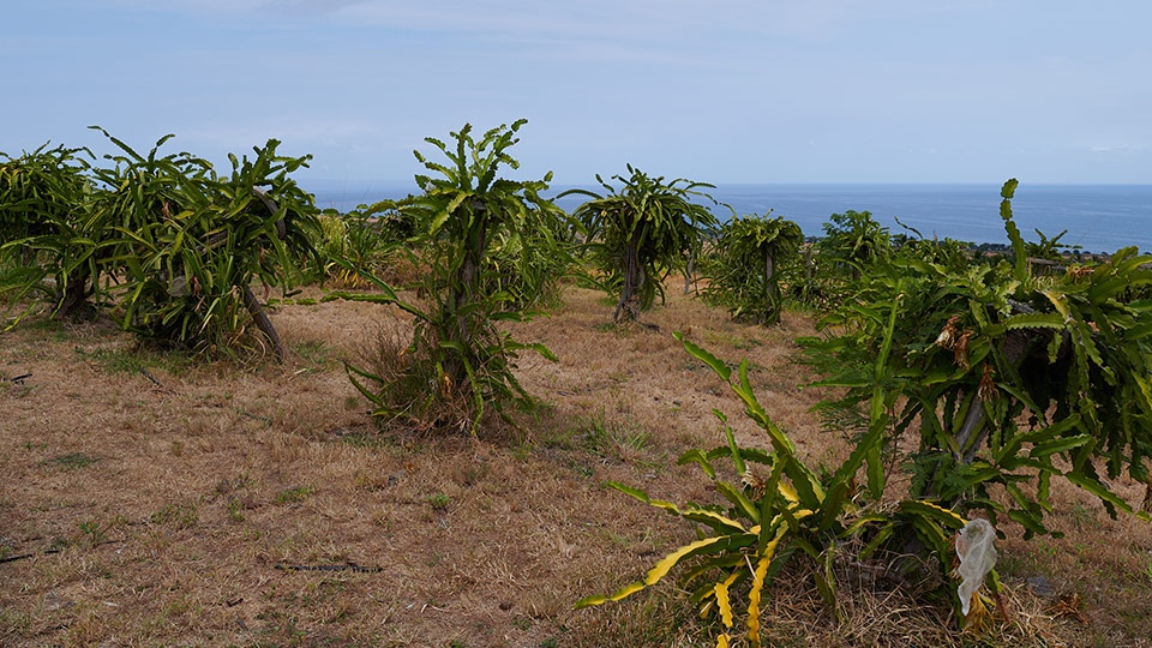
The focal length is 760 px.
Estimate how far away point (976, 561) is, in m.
2.570
